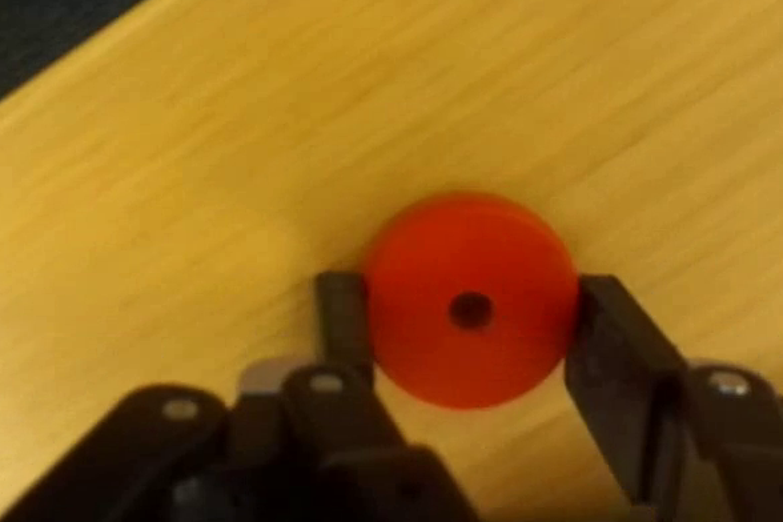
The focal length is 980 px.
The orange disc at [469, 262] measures 3.4 centimetres across.
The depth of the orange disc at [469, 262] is 15.7 centimetres.
